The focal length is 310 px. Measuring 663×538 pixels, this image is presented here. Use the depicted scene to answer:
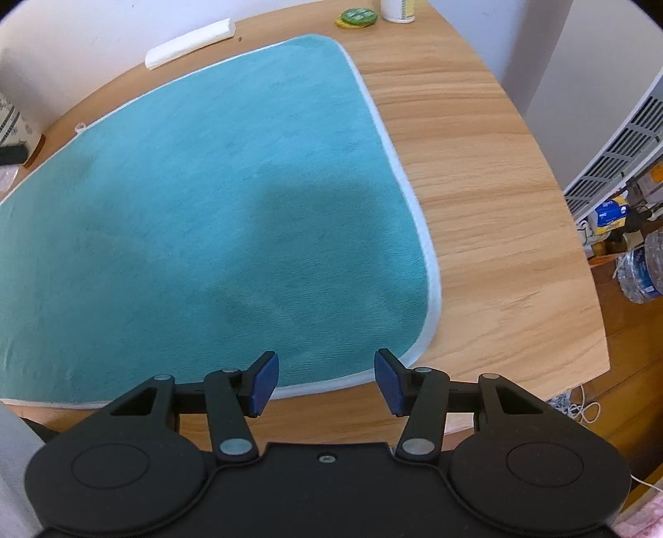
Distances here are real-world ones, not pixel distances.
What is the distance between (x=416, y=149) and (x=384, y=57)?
121 mm

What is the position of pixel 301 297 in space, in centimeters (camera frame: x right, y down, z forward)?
(-1.9, 0.5, 18.6)

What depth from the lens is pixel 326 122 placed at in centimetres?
21.5

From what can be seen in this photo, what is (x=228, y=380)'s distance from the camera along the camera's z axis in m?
0.089

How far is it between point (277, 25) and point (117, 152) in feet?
0.781

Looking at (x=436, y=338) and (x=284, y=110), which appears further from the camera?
(x=284, y=110)

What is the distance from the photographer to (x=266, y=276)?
192 mm

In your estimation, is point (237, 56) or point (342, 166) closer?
point (342, 166)

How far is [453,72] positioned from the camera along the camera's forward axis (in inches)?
8.66

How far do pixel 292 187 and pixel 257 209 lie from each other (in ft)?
0.093

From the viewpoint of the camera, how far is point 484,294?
17.9 centimetres

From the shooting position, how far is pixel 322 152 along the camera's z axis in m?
0.208

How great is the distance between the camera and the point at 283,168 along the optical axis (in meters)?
0.209

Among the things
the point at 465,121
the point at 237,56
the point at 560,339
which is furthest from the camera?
the point at 237,56

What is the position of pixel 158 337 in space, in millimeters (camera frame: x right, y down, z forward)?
(-125, 35, 194)

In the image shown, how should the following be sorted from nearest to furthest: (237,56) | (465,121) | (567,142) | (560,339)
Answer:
(560,339) → (465,121) → (237,56) → (567,142)

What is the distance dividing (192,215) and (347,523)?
22.3 centimetres

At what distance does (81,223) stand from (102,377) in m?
0.163

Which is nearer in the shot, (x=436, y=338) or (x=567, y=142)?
(x=436, y=338)

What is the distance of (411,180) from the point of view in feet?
0.656

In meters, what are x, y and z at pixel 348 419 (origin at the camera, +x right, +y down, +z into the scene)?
(0.009, 0.078, 0.173)

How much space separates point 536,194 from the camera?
188 mm

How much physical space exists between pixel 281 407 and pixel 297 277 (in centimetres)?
8.1
